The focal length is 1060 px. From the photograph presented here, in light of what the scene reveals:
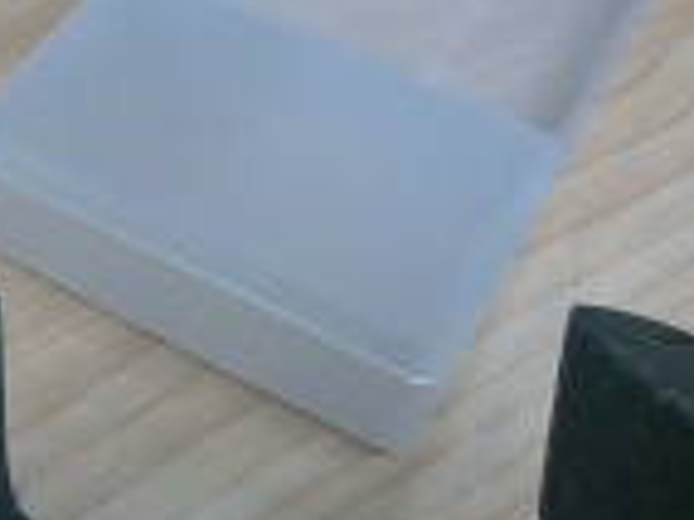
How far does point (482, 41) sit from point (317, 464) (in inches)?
3.54

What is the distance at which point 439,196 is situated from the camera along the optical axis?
0.143 m

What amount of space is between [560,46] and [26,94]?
98 mm

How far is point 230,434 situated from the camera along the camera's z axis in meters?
0.142

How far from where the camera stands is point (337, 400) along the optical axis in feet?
0.451

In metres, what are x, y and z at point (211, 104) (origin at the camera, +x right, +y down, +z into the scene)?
(-0.019, -0.021, 0.147)

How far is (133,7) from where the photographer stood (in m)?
0.157

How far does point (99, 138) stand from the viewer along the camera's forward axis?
141mm

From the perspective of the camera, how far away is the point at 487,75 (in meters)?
0.191

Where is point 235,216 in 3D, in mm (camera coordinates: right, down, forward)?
(-15, -6, 136)

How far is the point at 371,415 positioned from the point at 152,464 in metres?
0.030

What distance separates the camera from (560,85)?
7.53 inches

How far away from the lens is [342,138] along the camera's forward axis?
0.146 meters

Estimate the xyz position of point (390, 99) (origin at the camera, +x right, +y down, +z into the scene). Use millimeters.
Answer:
(5, -22, 152)

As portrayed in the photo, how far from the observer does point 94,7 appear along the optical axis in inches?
6.15
